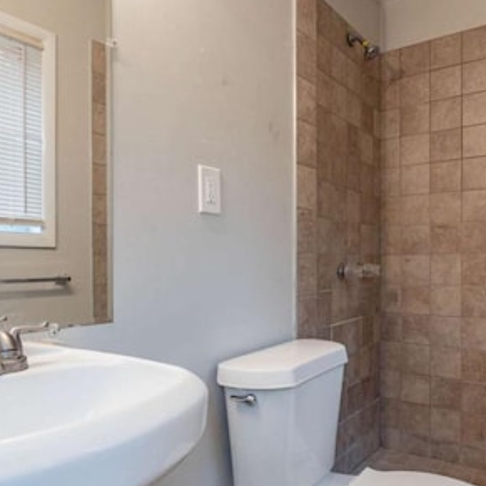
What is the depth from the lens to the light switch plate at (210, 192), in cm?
118.1
